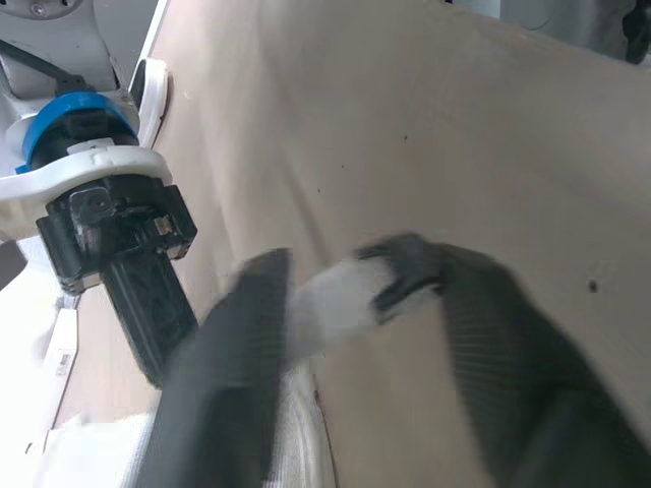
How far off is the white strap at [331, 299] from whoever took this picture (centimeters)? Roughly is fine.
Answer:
9 cm or so.
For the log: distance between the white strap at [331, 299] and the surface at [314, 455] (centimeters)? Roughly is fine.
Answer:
Roughly 6 cm in a straight line.
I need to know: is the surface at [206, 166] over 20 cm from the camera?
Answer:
yes
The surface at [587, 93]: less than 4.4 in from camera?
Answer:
yes
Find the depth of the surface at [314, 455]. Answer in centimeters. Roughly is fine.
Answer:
Its depth is about 12 cm.
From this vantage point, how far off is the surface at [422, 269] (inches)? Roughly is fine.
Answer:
Roughly 3 in from the viewpoint.
